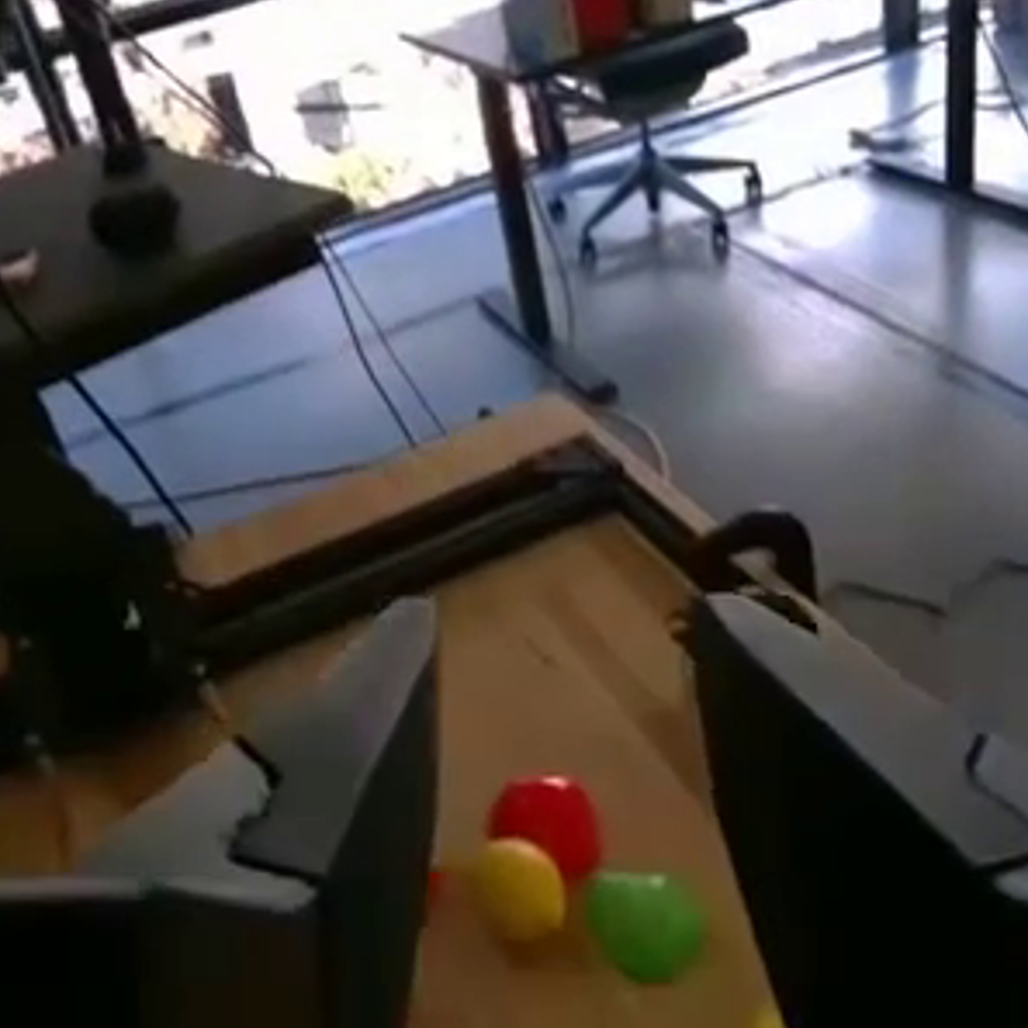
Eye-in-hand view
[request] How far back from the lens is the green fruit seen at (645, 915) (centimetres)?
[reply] ~50.7 cm.
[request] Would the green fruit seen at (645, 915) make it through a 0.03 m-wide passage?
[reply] No.
